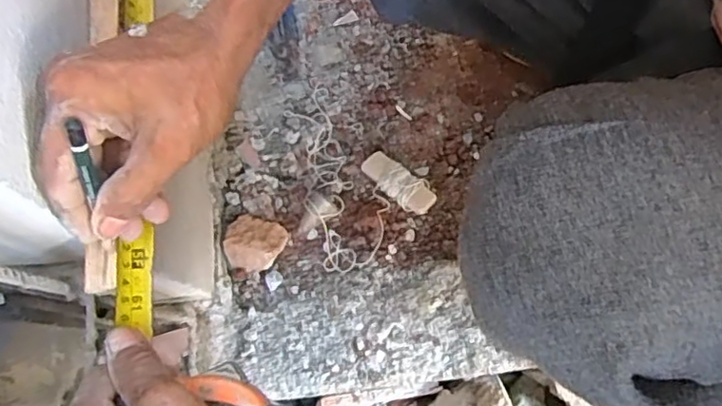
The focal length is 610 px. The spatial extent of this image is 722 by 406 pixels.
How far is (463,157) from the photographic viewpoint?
0.696 metres

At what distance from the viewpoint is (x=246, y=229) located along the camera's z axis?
62.9 cm

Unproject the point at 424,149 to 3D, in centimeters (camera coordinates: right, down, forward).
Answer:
(7.3, -6.1, 69.5)

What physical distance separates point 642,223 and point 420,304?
431 millimetres

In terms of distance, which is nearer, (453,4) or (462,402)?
(453,4)

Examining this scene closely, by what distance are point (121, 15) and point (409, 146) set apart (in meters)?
0.372

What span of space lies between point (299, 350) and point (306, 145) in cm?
22.3

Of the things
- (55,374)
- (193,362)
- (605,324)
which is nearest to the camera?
(605,324)

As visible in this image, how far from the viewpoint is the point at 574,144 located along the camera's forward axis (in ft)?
0.630

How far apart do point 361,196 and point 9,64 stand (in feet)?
1.389

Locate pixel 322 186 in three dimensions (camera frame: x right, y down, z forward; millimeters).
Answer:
(-41, -18, 675)

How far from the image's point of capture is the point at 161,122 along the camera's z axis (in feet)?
0.988

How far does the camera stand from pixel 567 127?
7.58 inches

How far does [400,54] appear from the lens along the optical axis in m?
0.731

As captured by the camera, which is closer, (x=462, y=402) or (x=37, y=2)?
(x=37, y=2)

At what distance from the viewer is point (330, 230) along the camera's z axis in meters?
0.650

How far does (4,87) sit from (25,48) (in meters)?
0.030

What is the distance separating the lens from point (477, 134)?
2.307ft

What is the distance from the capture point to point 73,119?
28.5 cm

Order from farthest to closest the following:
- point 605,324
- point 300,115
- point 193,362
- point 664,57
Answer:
point 300,115 > point 193,362 > point 664,57 > point 605,324

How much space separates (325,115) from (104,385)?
0.436 metres

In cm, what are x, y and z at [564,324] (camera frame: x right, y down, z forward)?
(6.9, 4.1, 20.5)
